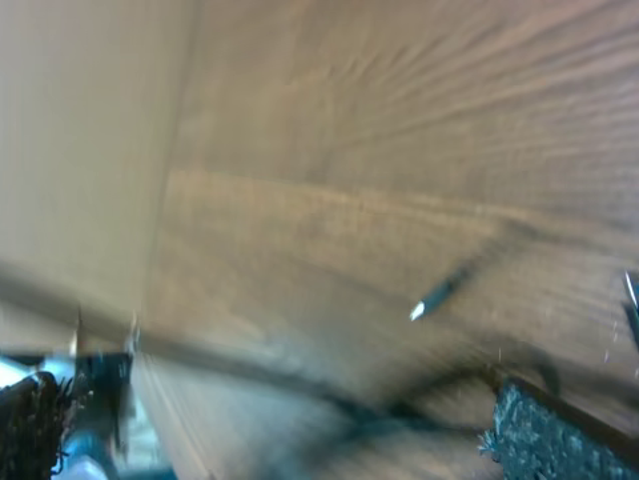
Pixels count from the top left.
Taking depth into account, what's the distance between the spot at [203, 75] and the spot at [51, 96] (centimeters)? The distance is about 25.7 centimeters.
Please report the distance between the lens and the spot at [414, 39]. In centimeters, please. The camera is 34.4 centimeters from the spot at [414, 39].
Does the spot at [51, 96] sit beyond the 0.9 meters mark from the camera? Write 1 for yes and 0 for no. 0
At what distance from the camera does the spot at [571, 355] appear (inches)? It's about 9.0 inches away.
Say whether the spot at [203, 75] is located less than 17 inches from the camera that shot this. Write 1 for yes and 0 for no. 0
